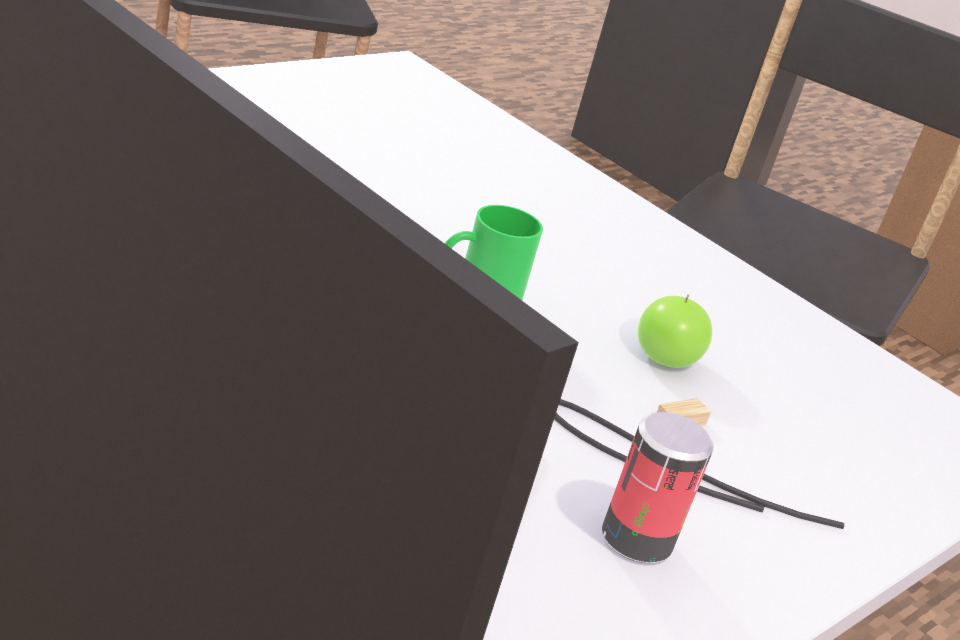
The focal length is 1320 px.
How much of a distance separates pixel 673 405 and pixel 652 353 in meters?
0.093

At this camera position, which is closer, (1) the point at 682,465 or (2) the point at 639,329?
(1) the point at 682,465

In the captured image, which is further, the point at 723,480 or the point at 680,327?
the point at 680,327

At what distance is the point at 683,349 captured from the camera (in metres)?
1.414

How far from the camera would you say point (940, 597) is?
2.337m

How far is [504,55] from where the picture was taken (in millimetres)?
4254

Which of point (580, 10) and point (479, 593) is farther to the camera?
point (580, 10)

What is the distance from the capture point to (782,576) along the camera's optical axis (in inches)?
46.69

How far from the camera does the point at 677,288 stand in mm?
1625

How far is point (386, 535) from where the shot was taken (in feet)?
2.204

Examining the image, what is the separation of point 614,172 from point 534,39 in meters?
1.003

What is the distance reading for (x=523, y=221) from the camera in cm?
144.9

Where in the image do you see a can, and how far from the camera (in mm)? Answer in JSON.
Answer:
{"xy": [657, 487], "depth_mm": 1110}

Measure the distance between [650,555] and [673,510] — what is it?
51mm

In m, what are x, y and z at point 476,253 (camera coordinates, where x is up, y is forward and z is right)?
(0.071, 1.412, -0.004)

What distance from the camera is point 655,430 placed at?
1114 millimetres

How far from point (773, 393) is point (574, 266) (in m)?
0.296

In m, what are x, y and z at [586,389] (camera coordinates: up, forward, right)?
(-0.072, 1.377, 0.111)
